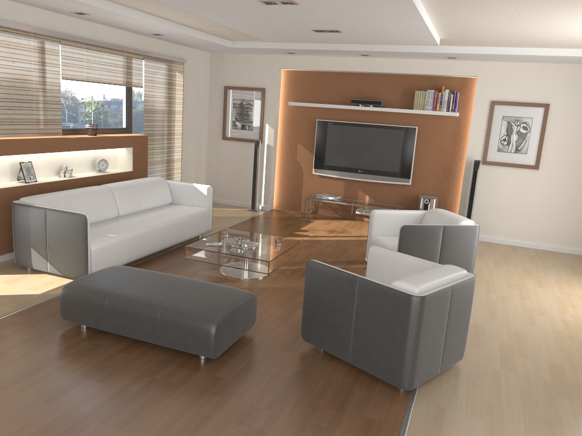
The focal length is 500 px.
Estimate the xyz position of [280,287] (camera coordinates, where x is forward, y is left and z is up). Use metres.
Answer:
(4.84, 0.10, -0.67)

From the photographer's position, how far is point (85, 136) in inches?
235

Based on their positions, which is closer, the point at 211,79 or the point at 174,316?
the point at 174,316

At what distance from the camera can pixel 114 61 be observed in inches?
246

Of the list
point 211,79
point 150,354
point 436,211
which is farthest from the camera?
point 211,79

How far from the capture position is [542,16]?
4.29 meters

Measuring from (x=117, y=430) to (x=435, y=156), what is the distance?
6.24 m

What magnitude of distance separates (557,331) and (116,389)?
3.52 m

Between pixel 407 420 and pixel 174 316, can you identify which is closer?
pixel 407 420

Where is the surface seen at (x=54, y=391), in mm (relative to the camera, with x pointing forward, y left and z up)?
(2887, 1353, -995)

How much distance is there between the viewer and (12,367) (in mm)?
3106

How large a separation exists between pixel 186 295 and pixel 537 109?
18.3ft

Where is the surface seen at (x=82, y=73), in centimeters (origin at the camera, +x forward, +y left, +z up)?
(579, 240, 166)

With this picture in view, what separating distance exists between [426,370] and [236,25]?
3983mm

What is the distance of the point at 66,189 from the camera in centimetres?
570

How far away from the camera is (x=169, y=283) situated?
3748mm

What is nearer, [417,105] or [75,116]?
[75,116]

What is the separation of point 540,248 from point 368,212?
246 cm

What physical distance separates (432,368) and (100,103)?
5303mm

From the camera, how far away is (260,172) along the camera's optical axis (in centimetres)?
843

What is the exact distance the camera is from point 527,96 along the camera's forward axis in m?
6.83

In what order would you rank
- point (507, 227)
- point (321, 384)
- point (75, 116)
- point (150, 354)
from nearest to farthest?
point (321, 384)
point (150, 354)
point (75, 116)
point (507, 227)

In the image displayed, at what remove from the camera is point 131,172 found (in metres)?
6.72
